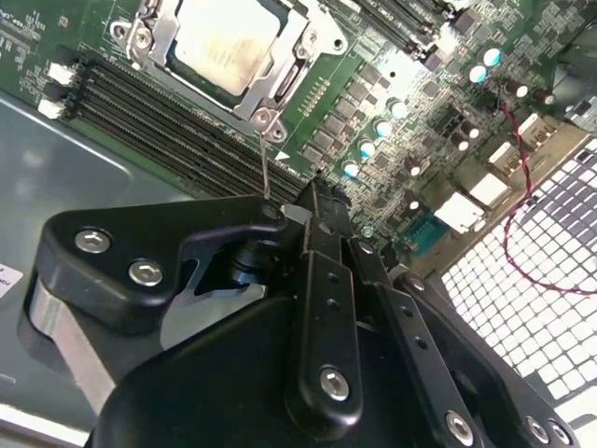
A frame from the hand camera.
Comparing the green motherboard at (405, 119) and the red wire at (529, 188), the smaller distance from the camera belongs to the red wire.
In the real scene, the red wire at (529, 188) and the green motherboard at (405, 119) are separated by 71 millimeters, point to point.
